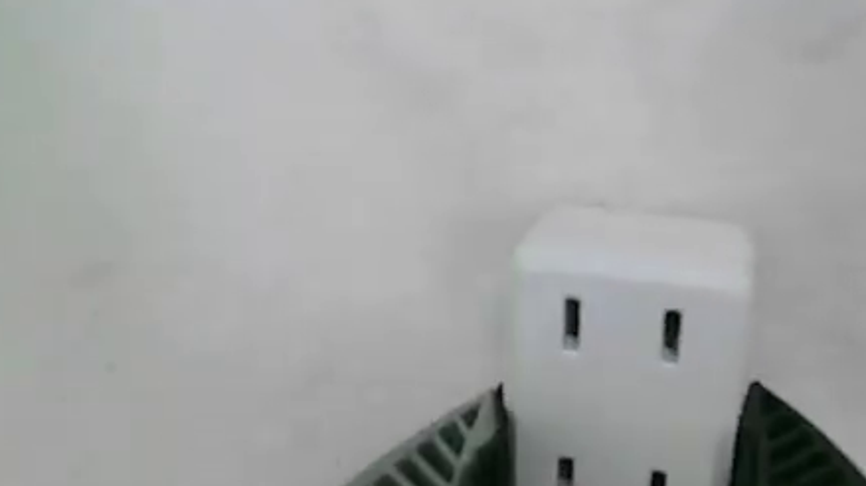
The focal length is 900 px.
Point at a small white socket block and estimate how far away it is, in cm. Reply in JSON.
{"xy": [627, 338], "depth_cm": 10.7}
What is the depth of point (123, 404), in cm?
12.3
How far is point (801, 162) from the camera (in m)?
0.105
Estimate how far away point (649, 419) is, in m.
0.110
